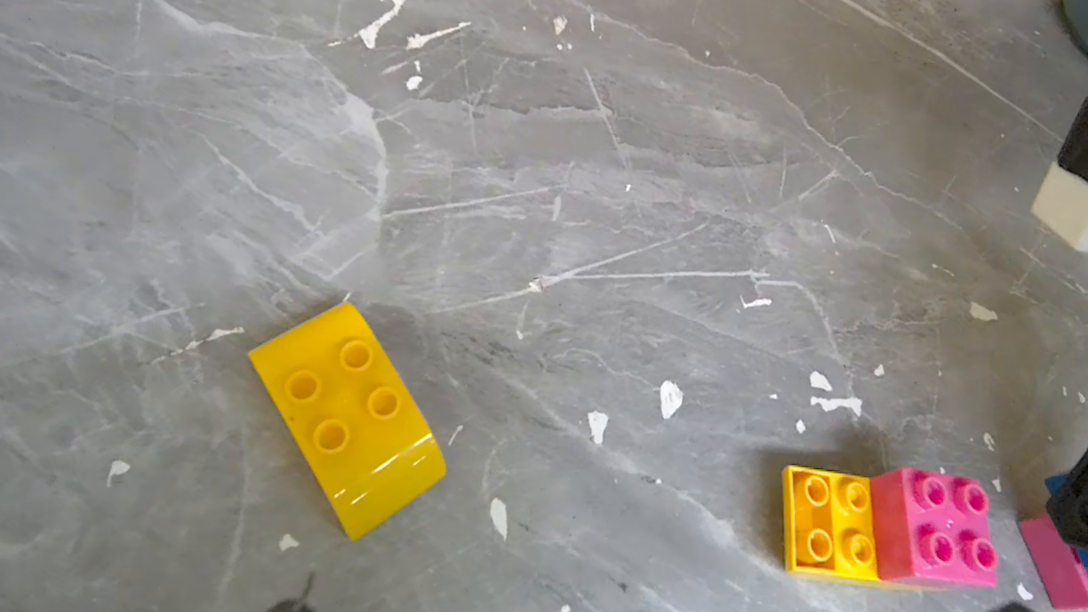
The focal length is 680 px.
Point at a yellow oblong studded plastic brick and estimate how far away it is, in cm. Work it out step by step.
Pixel: (359, 429)
Edges: (302, 325), (402, 507)
Apparent span = sqrt((402 - 302)^2 + (507 - 325)^2) = 208 px
True span: about 6.0 cm
Depth = focal length * true span / apparent span = 680 * 6.0 / 208 = 19.6 cm
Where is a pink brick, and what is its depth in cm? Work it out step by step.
Pixel: (928, 510)
Edges: (874, 528), (988, 528)
Apparent span = 988 - 874 = 114 px
True span: about 3.6 cm
Depth = focal length * true span / apparent span = 680 * 3.6 / 114 = 21.5 cm
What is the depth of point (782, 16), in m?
0.37
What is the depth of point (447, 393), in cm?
22.9
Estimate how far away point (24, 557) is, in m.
0.18
